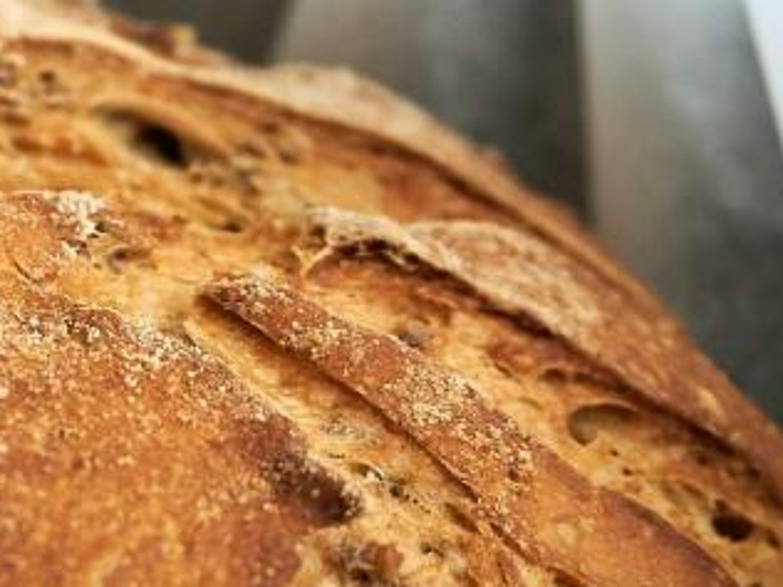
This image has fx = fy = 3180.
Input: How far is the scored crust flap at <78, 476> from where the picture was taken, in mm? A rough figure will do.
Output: approximately 313 mm
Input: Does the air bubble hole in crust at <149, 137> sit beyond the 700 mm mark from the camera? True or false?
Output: false
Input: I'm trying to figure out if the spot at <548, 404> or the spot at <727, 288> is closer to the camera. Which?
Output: the spot at <548, 404>
